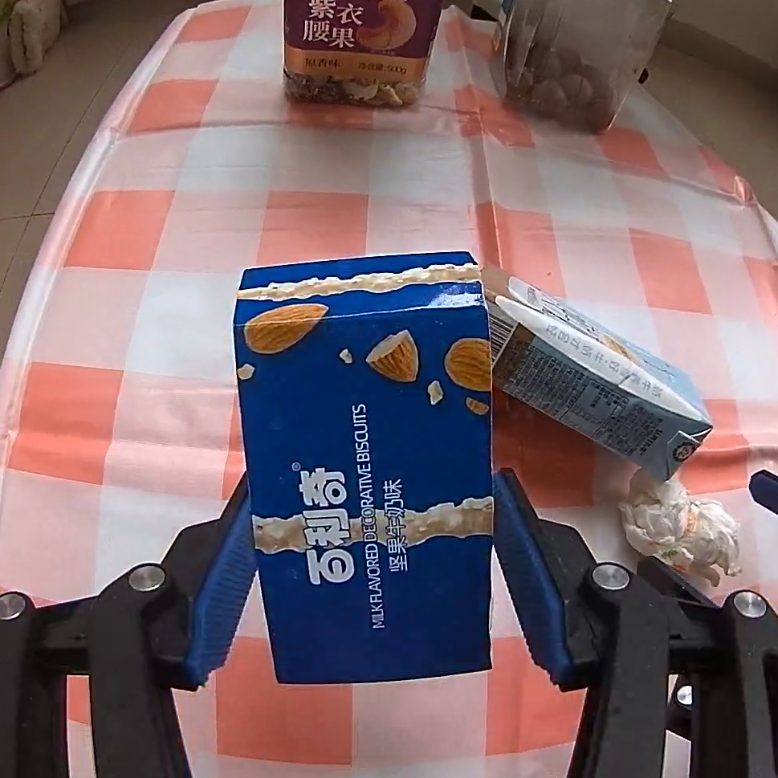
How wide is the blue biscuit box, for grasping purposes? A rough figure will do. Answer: 5 cm
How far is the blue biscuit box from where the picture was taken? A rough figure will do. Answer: 10 cm
